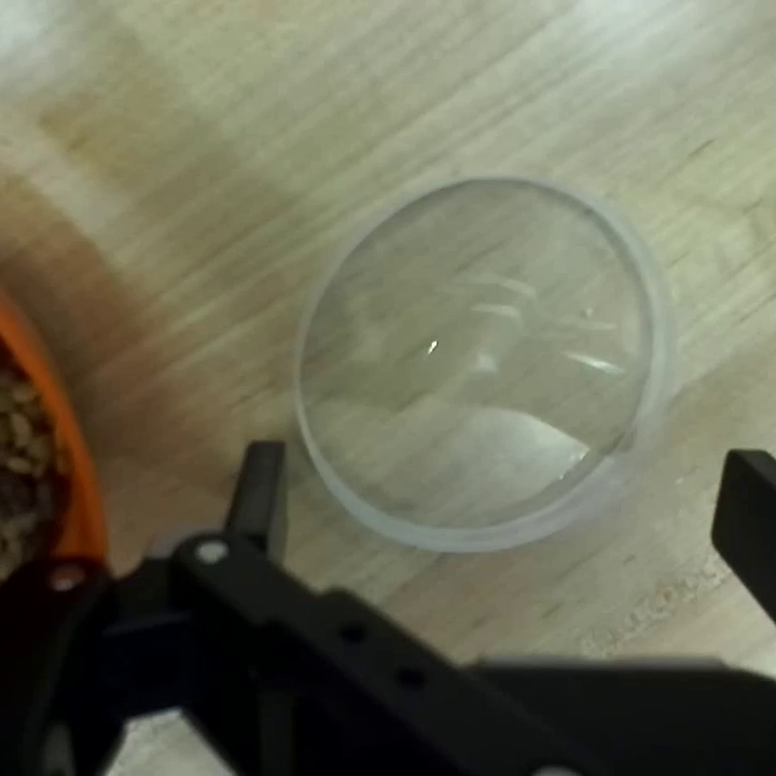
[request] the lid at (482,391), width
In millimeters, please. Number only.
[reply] 80
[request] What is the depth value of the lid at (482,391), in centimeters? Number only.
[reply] 16.3
